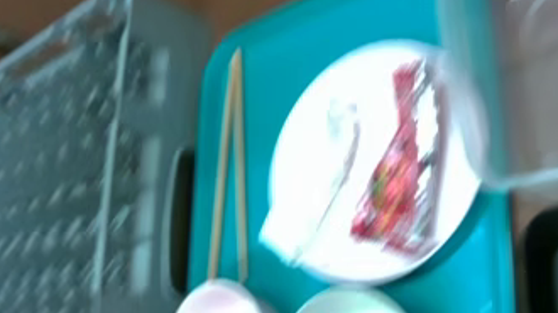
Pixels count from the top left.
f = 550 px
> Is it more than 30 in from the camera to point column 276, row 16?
No.
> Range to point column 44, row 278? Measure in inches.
26.9 in.
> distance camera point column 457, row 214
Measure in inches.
14.1 in.
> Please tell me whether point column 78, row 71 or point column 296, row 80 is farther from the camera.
Point column 78, row 71.
